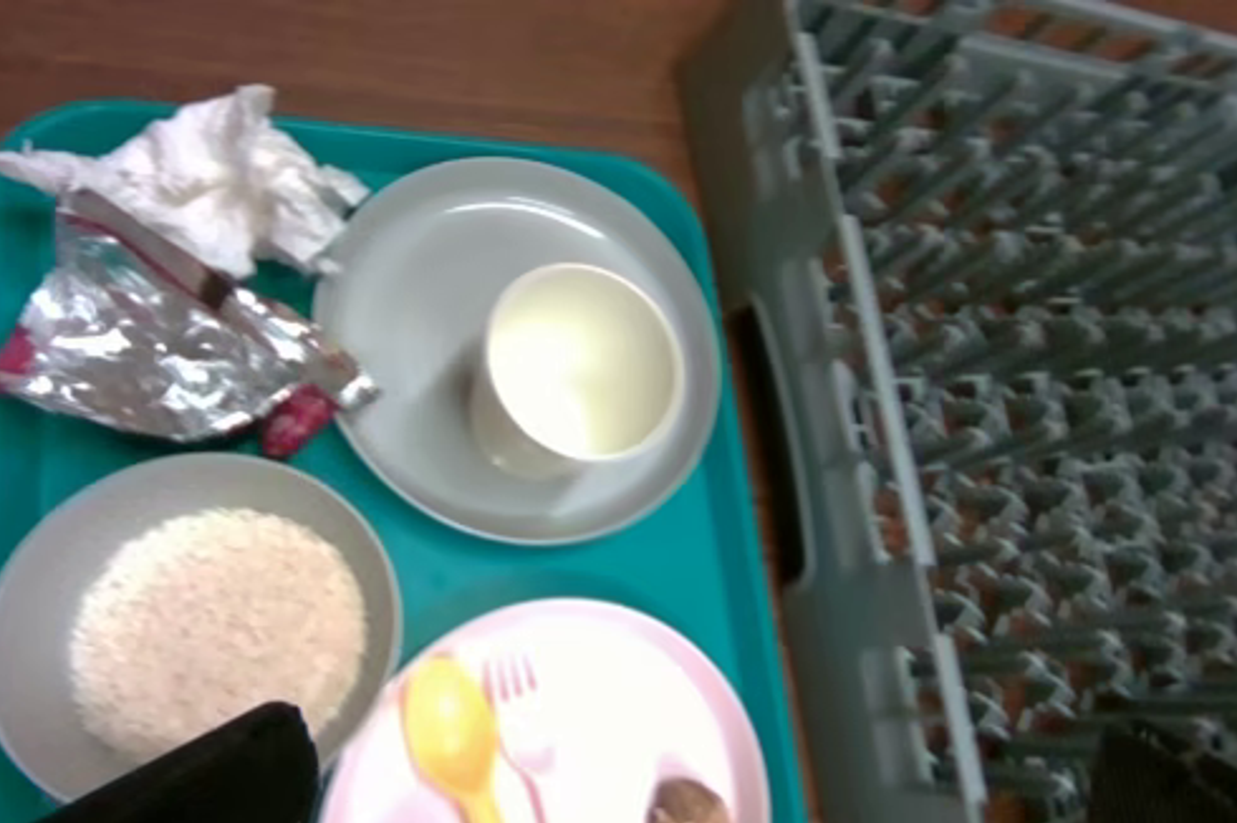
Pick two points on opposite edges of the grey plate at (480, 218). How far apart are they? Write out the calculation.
Actual span ≈ 18.7 cm
Edges: (476, 161), (569, 541)
Span in pixels = √((569 - 476)² + (541 - 161)²) = 391 px
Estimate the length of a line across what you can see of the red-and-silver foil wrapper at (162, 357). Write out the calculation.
Actual span ≈ 11.3 cm
Edges: (30, 300), (319, 426)
Span in pixels = √((319 - 30)² + (426 - 300)²) = 315 px
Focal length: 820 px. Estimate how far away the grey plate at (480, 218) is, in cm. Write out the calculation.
Depth = focal length × actual span / span in pixels = 820 × 18.7 / 391 = 39.2 cm
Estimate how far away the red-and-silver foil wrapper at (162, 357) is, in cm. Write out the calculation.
Depth = focal length × actual span / span in pixels = 820 × 11.3 / 315 = 29.4 cm
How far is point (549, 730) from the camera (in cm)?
35.1
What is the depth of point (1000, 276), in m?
0.536
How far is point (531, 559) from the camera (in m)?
0.370
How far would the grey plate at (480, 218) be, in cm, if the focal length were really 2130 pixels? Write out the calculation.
Depth = focal length × actual span / span in pixels = 2130 × 18.7 / 391 = 101.9 cm
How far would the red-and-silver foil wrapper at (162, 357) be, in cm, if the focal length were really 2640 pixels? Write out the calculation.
Depth = focal length × actual span / span in pixels = 2640 × 11.3 / 315 = 94.7 cm
